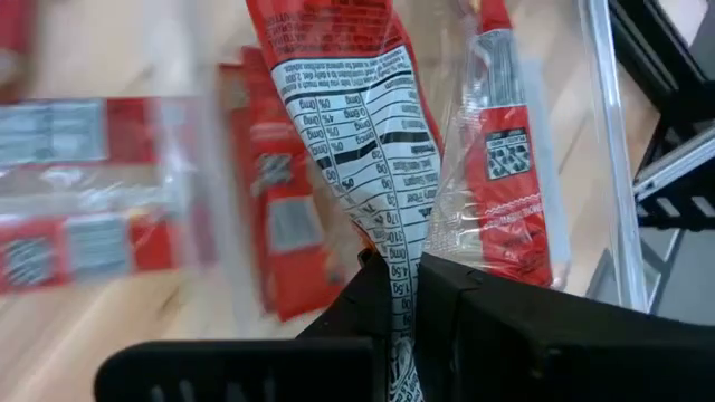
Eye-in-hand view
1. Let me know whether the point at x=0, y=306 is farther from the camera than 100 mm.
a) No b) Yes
b
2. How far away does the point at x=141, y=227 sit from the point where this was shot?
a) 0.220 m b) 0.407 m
a
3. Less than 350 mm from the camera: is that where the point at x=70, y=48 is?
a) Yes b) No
a
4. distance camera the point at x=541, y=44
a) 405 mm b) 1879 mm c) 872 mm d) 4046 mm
a
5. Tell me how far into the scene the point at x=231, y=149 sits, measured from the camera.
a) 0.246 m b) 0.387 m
a
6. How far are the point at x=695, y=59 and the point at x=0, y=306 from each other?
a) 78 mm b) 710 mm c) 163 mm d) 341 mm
b
